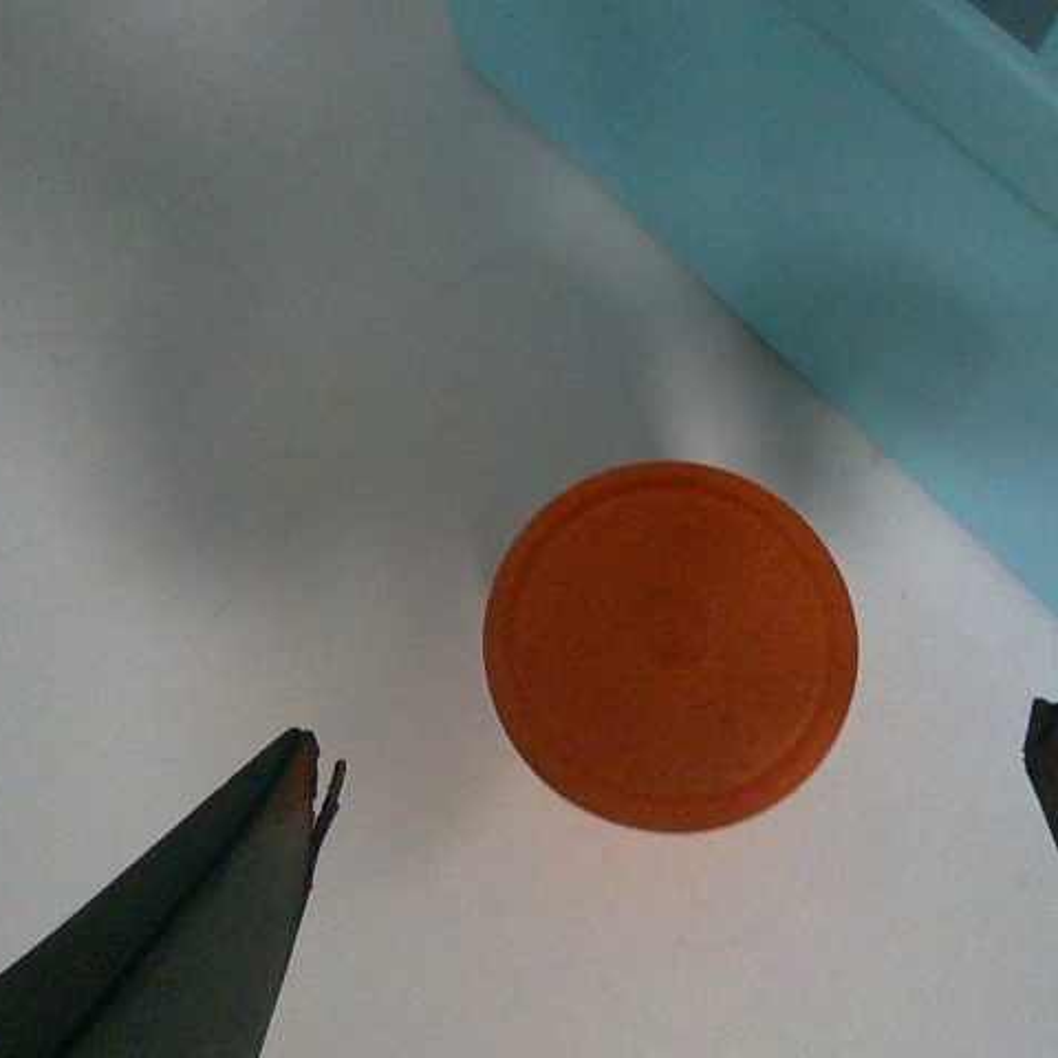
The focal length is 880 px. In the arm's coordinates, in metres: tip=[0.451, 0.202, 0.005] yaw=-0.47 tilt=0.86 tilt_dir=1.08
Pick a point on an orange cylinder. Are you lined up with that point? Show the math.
Orange cylinder: at (671, 644)
Spot straight below the gripper: (632, 740)
Offset right in the image ≈ 0.004 m
Offset up in the image ≈ 0.011 m
Image right, in the arm's axes = (cos(yaw), sin(yaw)) = (cos(-0.47), sin(-0.47)) = (0.892, -0.453)
Image up, in the arm's axes = (-sin(yaw), cos(yaw)) = (0.453, 0.892)
Move = offset right × image right + offset up × image up = 0.004 × (0.892, -0.453) + 0.011 × (0.453, 0.892) = (0.009, 0.008) m
Goal = tip + move = (0.451, 0.202) + (0.009, 0.008) = (0.460, 0.210) m
Length of the move = √(0.009² + 0.008²) = 0.012 m
Lined up (within 0.02 m)? 0.012 < 0.02, so yes
